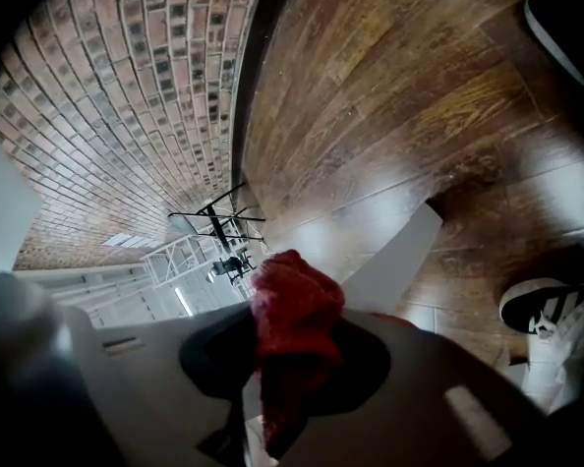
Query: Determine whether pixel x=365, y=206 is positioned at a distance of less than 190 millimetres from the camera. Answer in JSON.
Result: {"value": false}
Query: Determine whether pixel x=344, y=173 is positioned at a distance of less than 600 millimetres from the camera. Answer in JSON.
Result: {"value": true}
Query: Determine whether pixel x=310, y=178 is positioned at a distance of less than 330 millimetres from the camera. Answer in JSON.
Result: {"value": false}
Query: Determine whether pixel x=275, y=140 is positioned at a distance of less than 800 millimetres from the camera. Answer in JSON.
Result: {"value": true}
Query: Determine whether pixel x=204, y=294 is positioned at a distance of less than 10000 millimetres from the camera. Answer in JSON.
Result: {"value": true}
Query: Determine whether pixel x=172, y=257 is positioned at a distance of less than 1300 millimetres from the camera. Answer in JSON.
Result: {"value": false}
